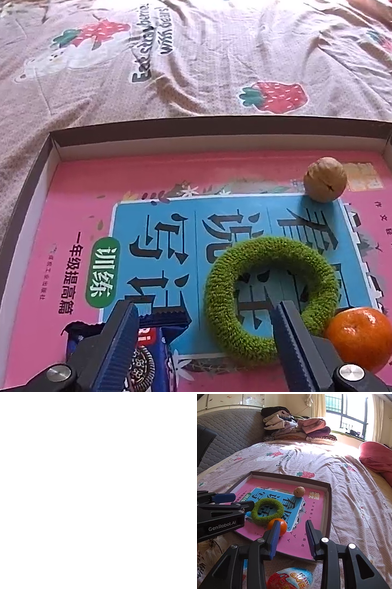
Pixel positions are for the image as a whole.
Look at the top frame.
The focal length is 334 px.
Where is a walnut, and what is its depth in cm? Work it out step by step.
Location: (325, 178)
Edge pixels: (320, 157), (330, 202)
Size in pixels = sqrt((330 - 320)^2 + (202 - 157)^2) = 46 px
True size ≈ 3.2 cm
Depth = focal length * true size / size in pixels = 334 * 3.2 / 46 = 23.2 cm
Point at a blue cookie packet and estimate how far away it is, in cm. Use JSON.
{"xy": [142, 379], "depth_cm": 13.9}
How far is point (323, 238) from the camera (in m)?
0.217
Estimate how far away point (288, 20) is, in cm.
43.5
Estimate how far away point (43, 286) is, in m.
0.194
